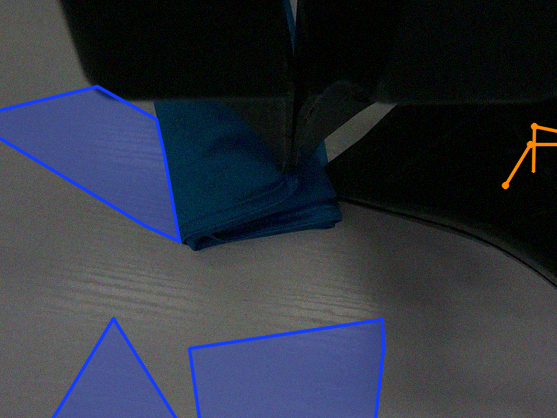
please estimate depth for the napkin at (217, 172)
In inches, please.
7.0in
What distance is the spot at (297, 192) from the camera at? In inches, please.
6.7in
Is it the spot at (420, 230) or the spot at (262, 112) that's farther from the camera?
The spot at (420, 230)
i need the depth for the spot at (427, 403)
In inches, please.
6.6in
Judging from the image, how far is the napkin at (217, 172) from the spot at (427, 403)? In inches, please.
6.1in
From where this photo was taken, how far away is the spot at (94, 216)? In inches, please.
7.1in
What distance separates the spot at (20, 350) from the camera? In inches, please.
6.4in
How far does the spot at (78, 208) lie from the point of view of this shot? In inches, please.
7.1in
